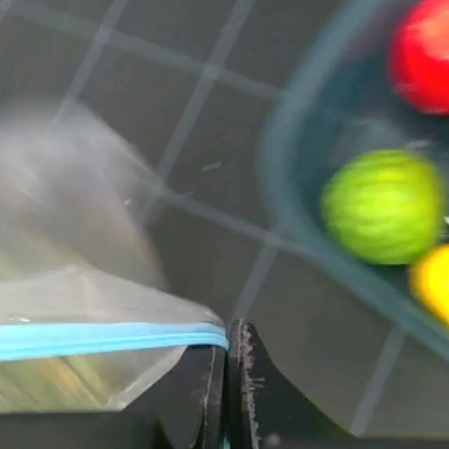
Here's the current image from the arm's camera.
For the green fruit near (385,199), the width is 8 centimeters.
